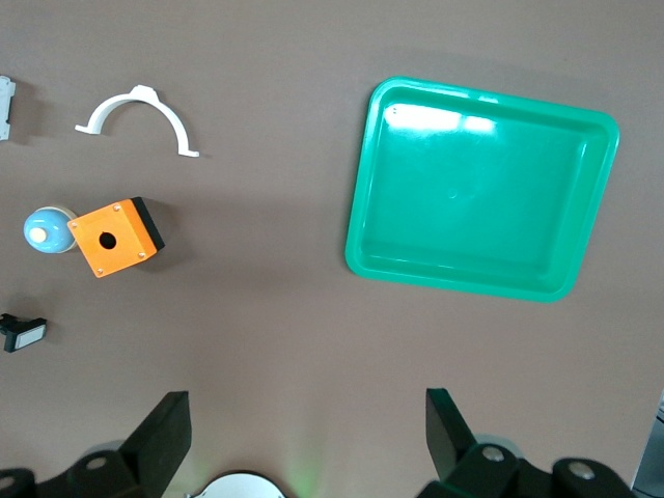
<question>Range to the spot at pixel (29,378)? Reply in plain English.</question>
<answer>I'd say 23.8 in.</answer>
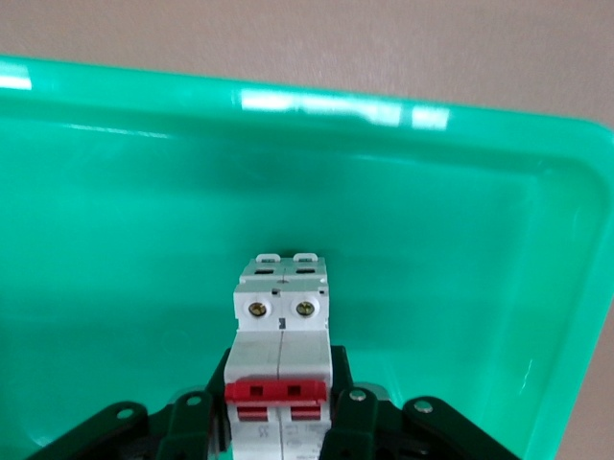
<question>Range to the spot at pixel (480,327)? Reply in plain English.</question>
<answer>I'd say 7.5 in.</answer>
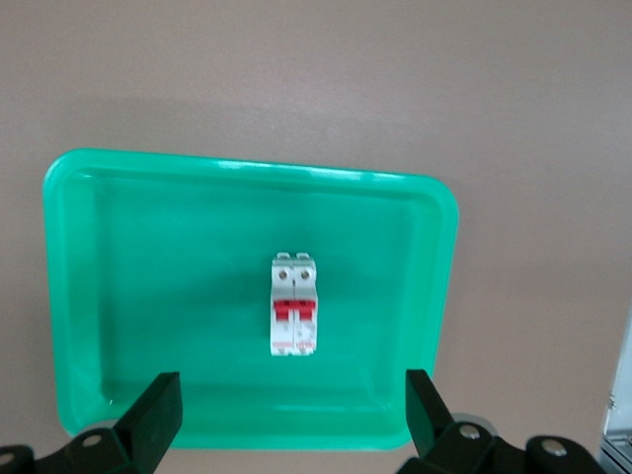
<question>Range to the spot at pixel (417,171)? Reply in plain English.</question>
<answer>I'd say 13.4 in.</answer>
